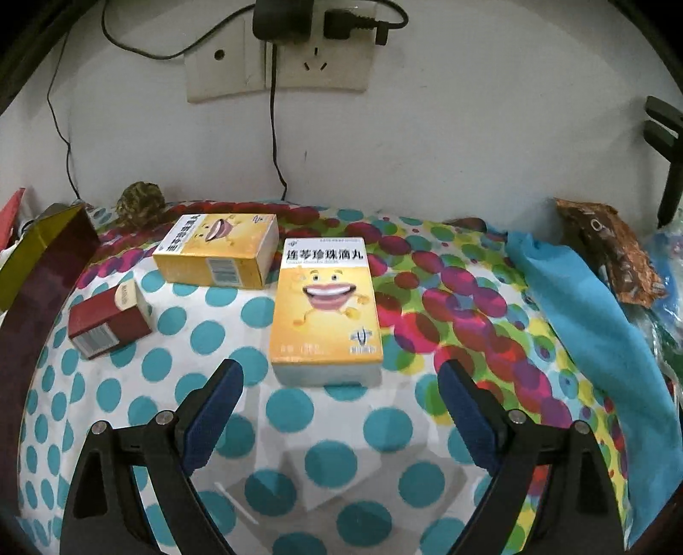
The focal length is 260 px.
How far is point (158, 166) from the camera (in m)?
0.226
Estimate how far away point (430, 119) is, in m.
0.177
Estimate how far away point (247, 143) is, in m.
0.209
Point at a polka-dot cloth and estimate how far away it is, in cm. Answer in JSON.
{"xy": [341, 460], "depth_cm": 10.4}
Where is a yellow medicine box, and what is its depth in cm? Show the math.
Location: (326, 308)
Endpoints: (274, 312), (376, 311)
Size in pixels = √((376 − 274)² + (312 − 311)²) = 102 px
True size ≈ 4.9 cm
Depth = focal length × true size / size in pixels = 260 × 4.9 / 102 = 12.5 cm
